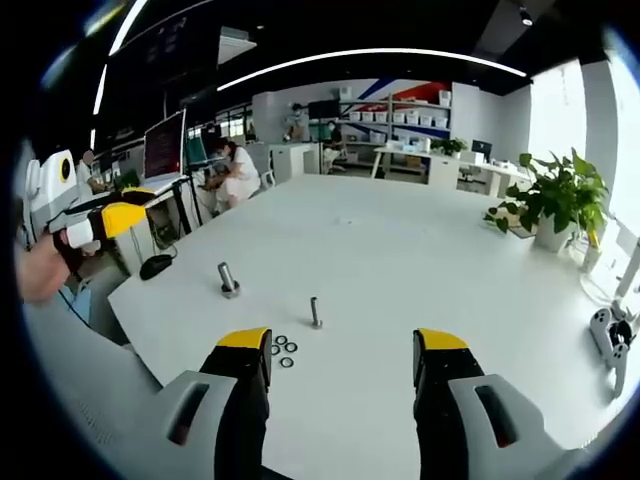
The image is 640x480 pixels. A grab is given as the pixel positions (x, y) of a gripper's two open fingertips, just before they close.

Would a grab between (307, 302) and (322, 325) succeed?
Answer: Yes

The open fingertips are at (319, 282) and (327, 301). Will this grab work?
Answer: No

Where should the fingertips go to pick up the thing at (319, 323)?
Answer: [[304, 317], [326, 309]]

